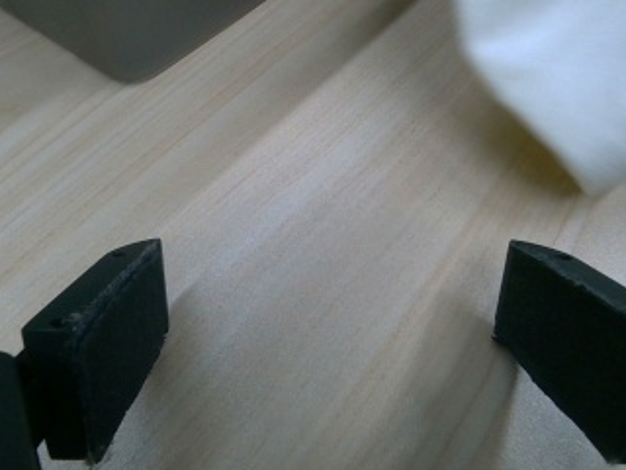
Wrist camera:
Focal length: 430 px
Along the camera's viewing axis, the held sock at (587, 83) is 11.6 cm out.
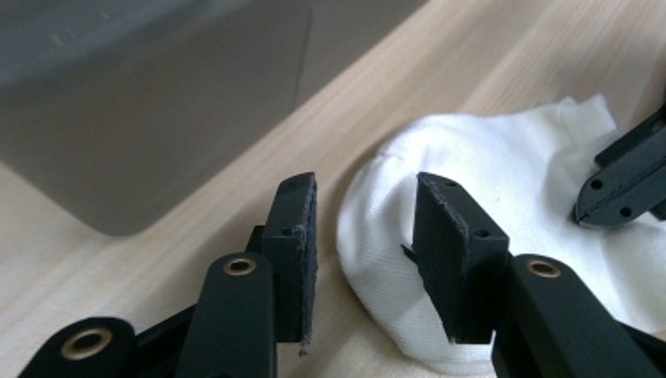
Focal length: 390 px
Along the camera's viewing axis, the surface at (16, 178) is 11.6 cm out.
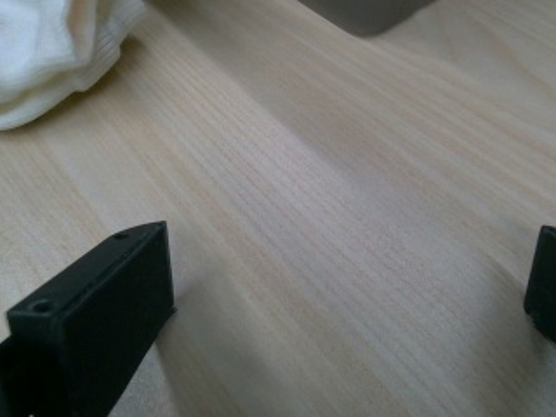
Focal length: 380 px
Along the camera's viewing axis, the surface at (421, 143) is 11.7 cm out.
